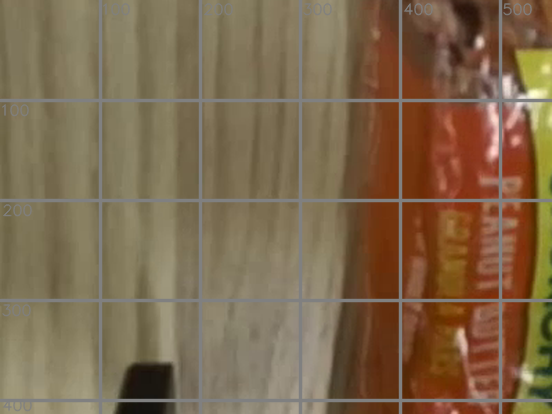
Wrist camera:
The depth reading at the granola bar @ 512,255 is 14 centimeters.
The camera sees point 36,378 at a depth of 16 centimeters.
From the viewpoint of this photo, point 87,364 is 17 centimeters away.
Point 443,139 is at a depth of 13 centimeters.
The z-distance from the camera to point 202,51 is 15 centimeters.
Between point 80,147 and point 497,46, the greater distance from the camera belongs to point 80,147.
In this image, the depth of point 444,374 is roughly 14 centimeters.
